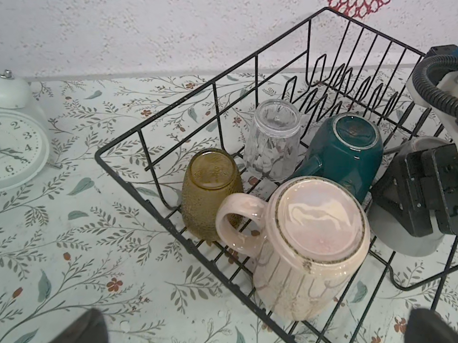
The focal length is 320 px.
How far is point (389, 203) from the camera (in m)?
0.298
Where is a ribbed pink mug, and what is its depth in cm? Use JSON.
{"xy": [311, 252], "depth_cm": 22.9}
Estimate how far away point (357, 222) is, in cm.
24.7
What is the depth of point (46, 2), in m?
0.438
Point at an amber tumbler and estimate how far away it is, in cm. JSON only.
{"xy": [211, 194], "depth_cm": 29.5}
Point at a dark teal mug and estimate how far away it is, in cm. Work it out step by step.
Location: (348, 154)
Edge pixels: (310, 141), (377, 169)
Size in pixels = √((377 − 310)² + (169 − 141)²) = 73 px
Actual size ≈ 7.1 cm
Depth = focal length × actual size ÷ size in pixels = 320 × 7.1 ÷ 73 = 31.1 cm
